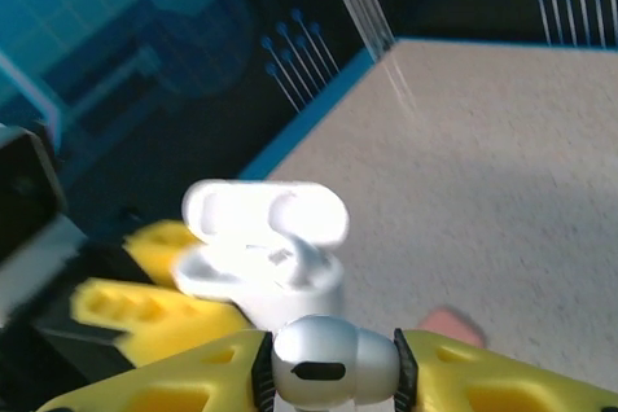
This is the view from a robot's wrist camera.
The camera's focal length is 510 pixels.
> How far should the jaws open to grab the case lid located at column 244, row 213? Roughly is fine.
2 cm wide.
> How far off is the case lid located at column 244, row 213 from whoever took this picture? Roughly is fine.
Roughly 18 cm from the viewpoint.
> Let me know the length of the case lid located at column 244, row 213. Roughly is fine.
Probably 6 cm.
